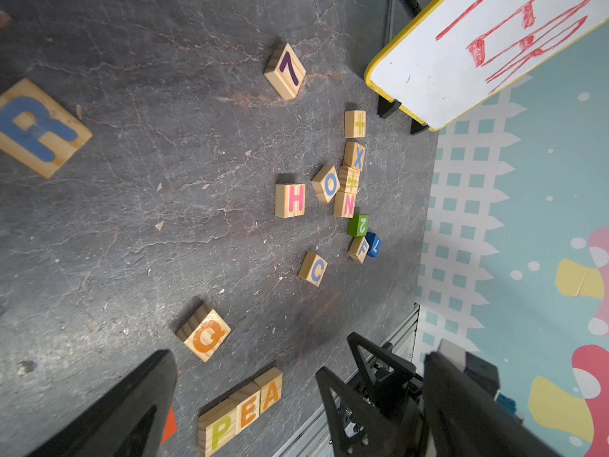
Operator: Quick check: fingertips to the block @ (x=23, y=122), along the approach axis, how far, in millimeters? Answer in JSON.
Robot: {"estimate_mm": 56}
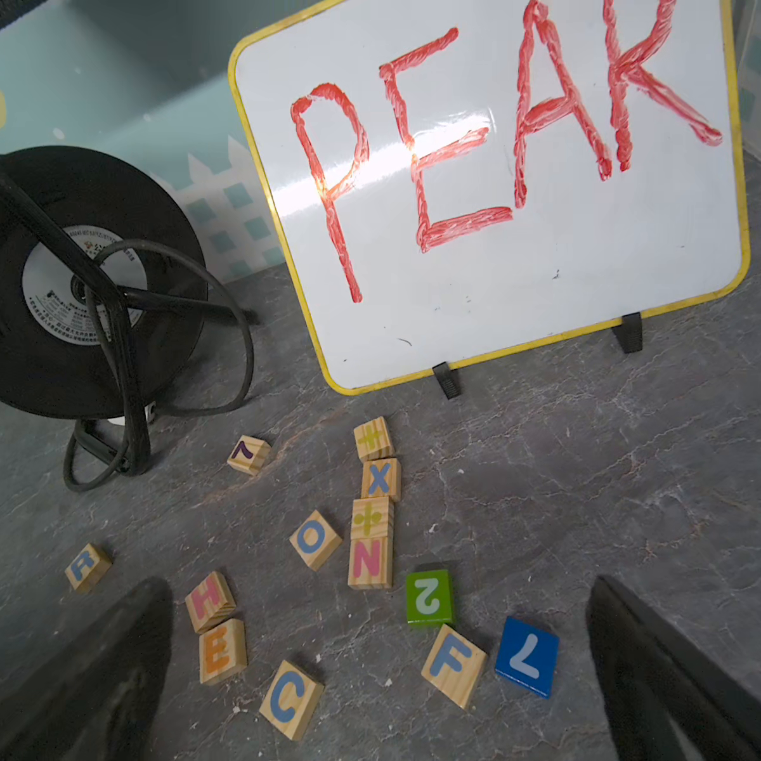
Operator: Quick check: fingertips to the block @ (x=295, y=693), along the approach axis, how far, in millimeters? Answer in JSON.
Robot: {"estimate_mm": 96}
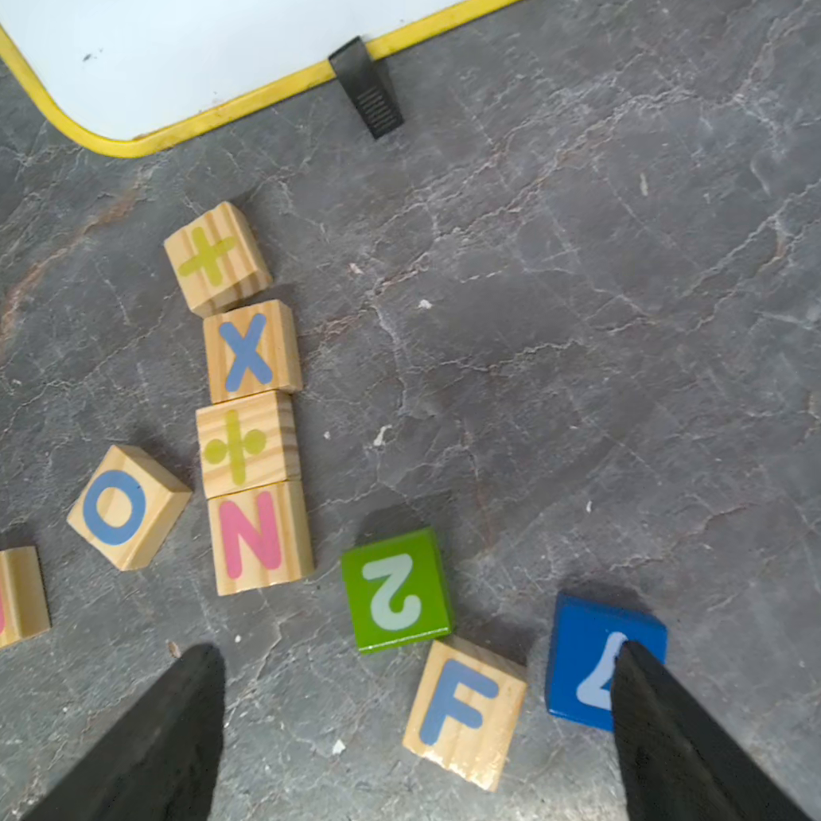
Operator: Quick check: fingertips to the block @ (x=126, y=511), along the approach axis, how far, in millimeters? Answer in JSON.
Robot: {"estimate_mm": 85}
